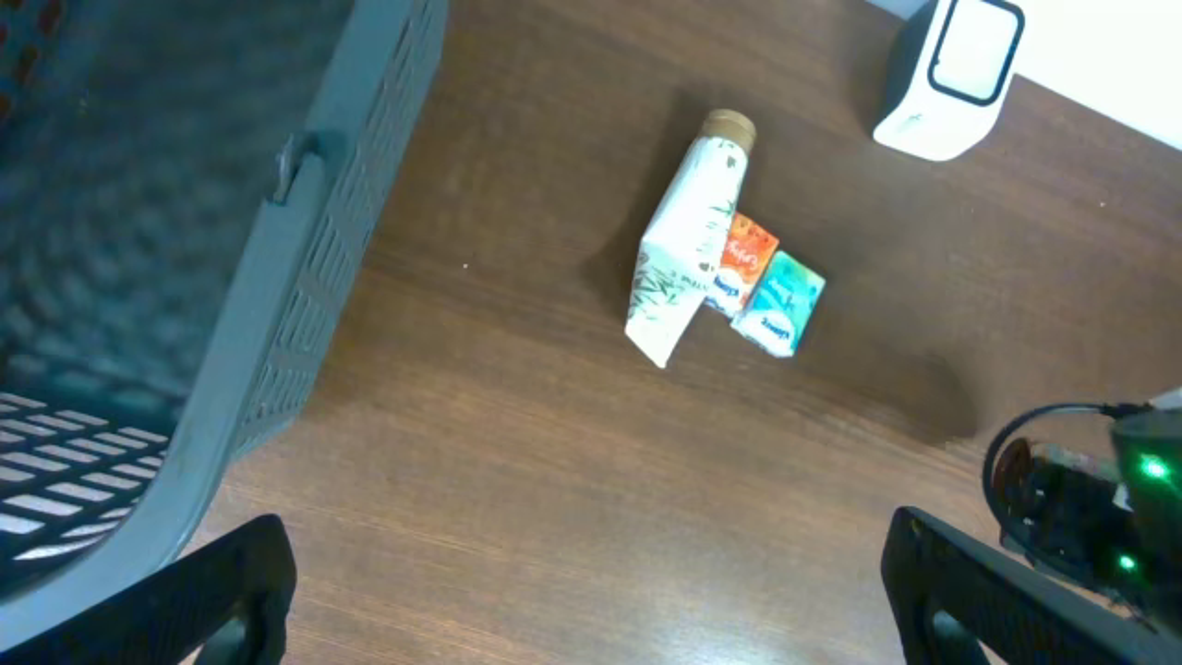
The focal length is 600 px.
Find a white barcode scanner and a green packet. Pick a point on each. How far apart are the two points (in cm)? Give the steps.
White barcode scanner: at (950, 72), depth: about 51.2 cm
Green packet: at (772, 320), depth: about 48.8 cm
Gap in the image plane: about 26.9 cm
Depth gap = 51.2 - 48.8 = 2.4 cm
Distance = sqrt(gap in the image plane^2 + depth gap^2) = sqrt(26.9^2 + 2.4^2) = 27.0 cm
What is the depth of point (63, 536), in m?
0.235
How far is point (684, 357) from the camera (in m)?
0.500
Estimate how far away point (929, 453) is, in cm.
53.6
